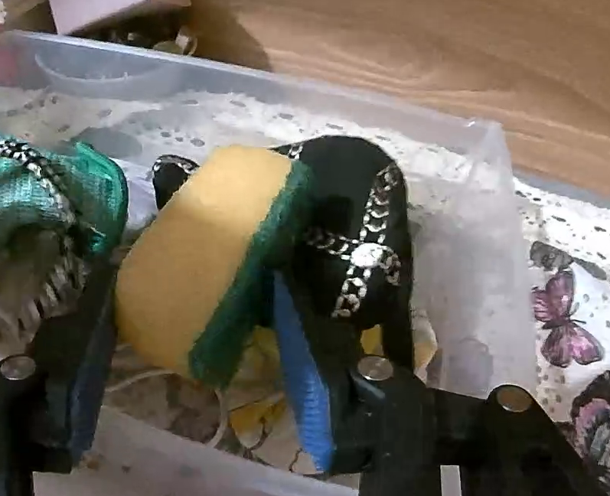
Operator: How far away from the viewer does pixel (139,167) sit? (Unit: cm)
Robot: Around 25.0 cm.
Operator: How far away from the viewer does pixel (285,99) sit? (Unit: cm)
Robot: Around 20.5 cm.
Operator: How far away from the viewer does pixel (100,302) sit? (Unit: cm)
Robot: Around 9.8 cm.
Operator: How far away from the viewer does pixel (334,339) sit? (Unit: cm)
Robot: Around 9.6 cm.
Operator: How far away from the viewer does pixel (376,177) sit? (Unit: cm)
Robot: Around 15.1 cm.
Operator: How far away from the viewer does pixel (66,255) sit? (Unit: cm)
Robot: Around 13.0 cm.
